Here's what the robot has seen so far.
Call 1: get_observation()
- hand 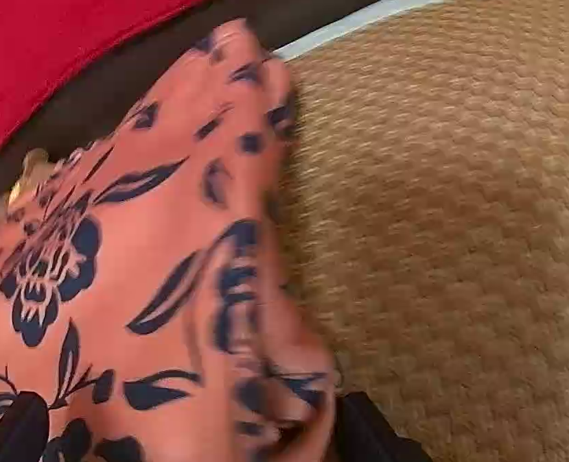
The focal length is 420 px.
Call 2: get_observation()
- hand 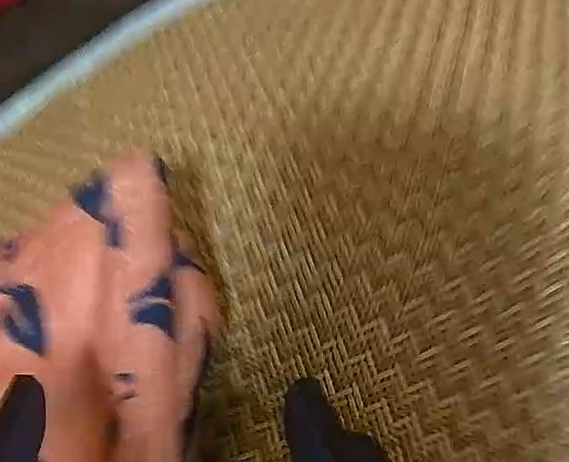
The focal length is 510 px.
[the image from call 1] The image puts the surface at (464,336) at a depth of 0.129 meters.
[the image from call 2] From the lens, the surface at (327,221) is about 0.166 meters away.
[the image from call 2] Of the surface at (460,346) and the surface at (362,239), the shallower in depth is the surface at (460,346).
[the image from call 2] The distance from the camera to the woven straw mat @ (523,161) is 0.148 meters.
